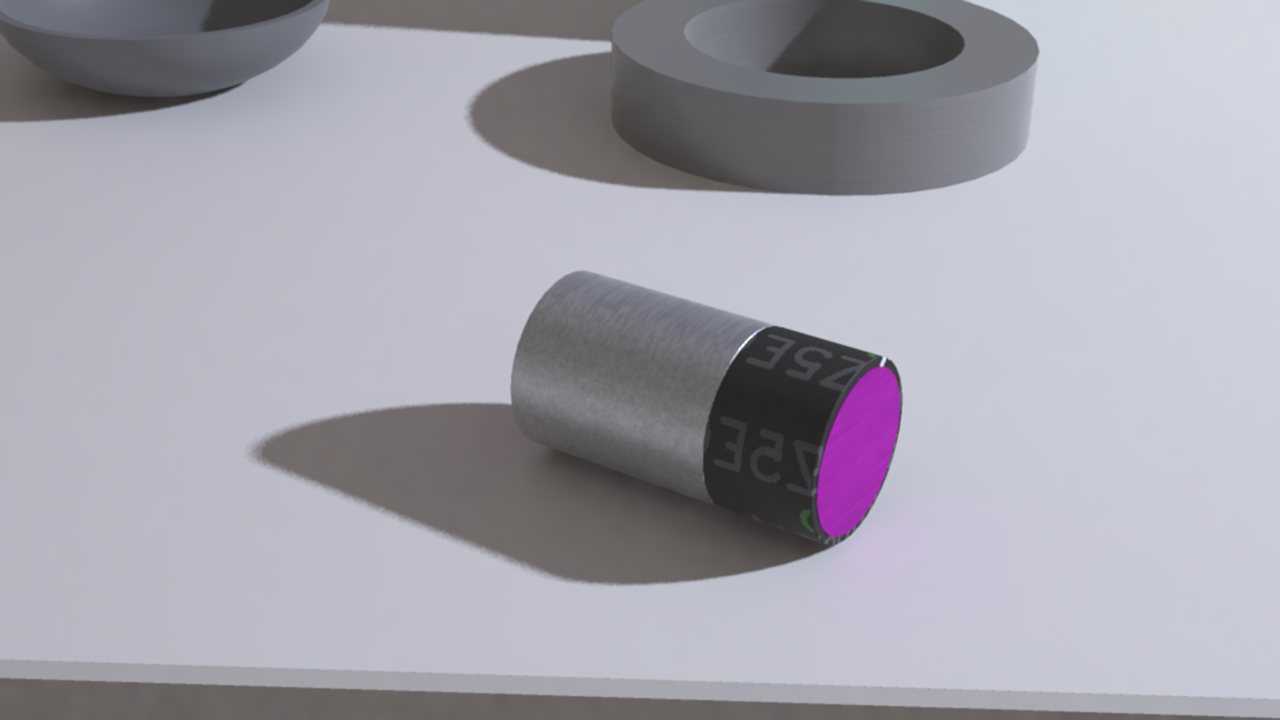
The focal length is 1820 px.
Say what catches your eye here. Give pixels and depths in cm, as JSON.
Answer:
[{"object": "battery", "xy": [709, 403], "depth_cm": 30.0}, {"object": "bowl", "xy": [158, 55], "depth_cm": 47.9}]

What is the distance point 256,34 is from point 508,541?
0.231 m

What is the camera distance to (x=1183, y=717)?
0.272m

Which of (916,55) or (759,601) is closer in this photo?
(759,601)

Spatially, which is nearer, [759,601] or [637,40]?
[759,601]

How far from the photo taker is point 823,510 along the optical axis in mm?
297

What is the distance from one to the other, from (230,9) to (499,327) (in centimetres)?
22.2

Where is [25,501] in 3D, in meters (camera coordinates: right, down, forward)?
(-0.107, 0.025, 0.316)

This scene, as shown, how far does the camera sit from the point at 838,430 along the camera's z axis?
294 millimetres

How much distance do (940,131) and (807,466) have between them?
18.3 cm

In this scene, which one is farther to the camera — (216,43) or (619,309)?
(216,43)

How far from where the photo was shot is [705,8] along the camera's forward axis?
0.514 meters

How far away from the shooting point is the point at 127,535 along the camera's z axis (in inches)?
12.10

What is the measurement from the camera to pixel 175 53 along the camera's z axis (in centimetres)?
48.0

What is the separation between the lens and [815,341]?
11.98 inches

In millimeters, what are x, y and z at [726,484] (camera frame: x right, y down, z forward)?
(14, 21, 302)

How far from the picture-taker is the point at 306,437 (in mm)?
338

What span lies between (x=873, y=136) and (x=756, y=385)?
0.165 meters
